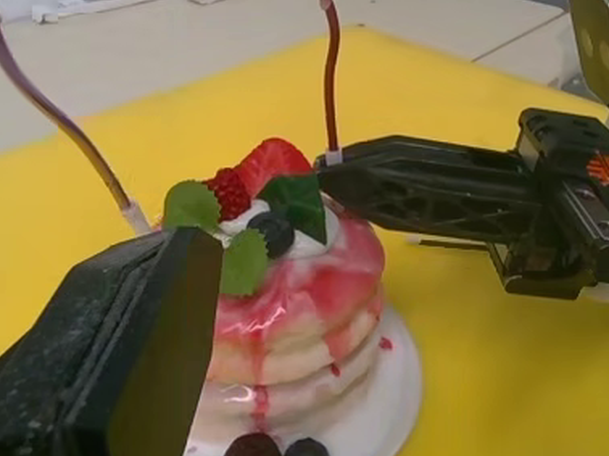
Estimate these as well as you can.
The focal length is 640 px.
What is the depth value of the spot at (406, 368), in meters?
0.246 m
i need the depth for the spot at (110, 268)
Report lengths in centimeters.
8.1 cm
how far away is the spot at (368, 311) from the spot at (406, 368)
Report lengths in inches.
1.7 in
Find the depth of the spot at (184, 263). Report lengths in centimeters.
8.3 cm
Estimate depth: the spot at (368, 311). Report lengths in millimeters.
215 mm
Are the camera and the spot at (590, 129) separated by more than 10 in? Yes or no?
no
